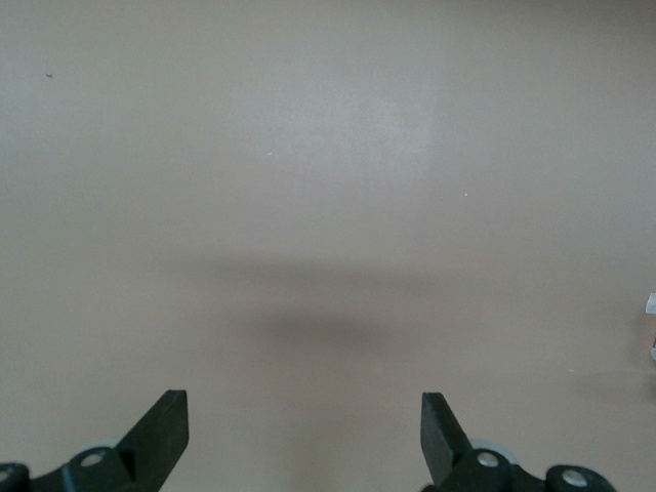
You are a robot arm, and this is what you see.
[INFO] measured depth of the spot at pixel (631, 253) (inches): 21.9
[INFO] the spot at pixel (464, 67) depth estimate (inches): 20.4
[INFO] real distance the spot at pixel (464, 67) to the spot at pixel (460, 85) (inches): 0.9
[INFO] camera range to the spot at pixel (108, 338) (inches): 23.3
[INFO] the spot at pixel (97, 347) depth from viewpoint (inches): 23.4
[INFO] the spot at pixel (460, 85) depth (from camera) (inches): 20.6
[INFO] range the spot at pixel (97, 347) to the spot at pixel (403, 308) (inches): 18.1
